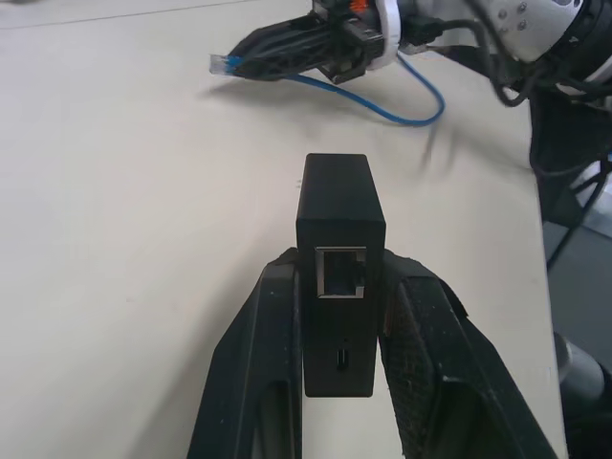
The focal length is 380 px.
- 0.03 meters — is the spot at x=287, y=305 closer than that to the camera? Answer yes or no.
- No.
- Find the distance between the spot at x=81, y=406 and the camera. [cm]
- 11 centimeters.
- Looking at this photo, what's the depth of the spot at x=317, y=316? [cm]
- 9 centimeters.
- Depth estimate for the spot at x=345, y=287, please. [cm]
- 8 centimeters.
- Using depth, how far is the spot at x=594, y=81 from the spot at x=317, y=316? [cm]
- 31 centimeters.
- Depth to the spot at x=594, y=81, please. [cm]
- 27 centimeters.
